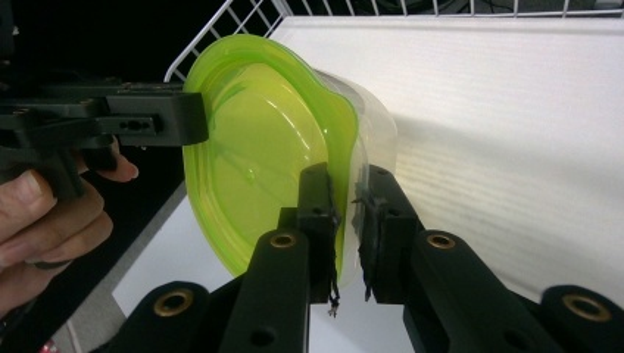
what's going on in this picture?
a black gripper is holding the edge of a clear plastic container with a bright green lid, while a hand works another black gripper on the left.
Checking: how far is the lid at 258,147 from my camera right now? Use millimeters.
About 150 mm.
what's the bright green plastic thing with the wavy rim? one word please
lid
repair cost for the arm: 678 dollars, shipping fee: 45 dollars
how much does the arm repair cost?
the arm repair costs 678 dollars.
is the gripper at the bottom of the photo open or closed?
it's mostly closed, with just a narrow gap between its fingers.
